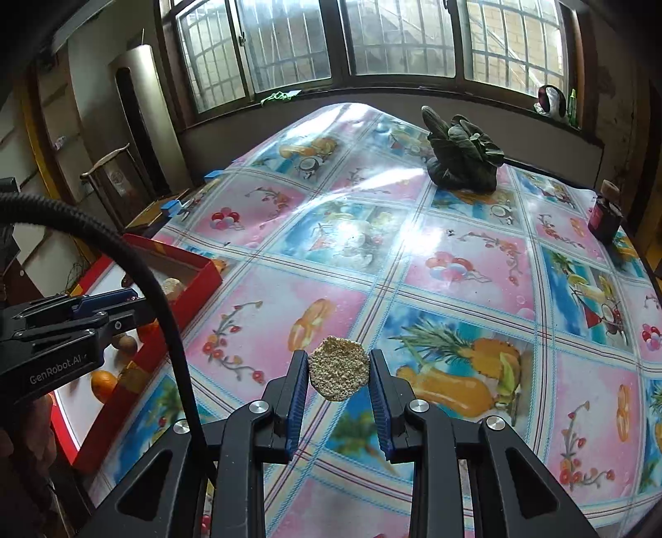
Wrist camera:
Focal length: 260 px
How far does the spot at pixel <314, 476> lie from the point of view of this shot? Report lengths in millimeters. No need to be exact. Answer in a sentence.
The spot at pixel <314, 476> is at a depth of 125 millimeters.
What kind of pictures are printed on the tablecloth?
Fruit and berry sprigs in squares
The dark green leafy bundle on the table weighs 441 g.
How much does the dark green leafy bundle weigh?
441 g
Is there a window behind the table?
Yes, a wide one.
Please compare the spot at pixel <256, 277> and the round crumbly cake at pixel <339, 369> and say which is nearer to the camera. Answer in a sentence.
In this photo, of the spot at pixel <256, 277> and the round crumbly cake at pixel <339, 369>, the one closer to the camera is the round crumbly cake at pixel <339, 369>.
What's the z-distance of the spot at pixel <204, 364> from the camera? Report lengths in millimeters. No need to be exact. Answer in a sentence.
The depth of the spot at pixel <204, 364> is 188 millimeters.
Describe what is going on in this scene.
A black two-jaw gripper holds a small, rough, beige round piece above a table with a shiny, colourful covering. A red-sided box with several round items sits on the left, and a dark green leafy bundle and a small dark bottle are farther back. Behind the table is a wide window with bars outside.
